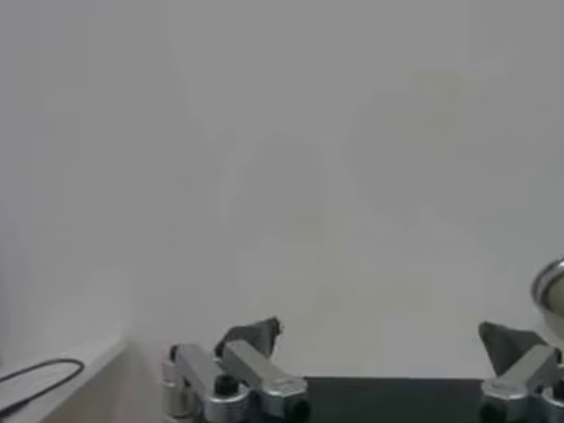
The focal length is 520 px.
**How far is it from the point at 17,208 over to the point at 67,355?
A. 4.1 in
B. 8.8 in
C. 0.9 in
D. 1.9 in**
B.

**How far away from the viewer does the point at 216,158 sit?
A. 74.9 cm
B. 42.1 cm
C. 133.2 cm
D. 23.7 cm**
A.

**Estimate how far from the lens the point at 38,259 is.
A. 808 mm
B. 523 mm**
A.

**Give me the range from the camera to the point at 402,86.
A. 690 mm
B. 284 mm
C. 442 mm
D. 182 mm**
A.

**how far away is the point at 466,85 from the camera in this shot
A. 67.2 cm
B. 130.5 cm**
A.

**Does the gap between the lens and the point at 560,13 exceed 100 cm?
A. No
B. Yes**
A.

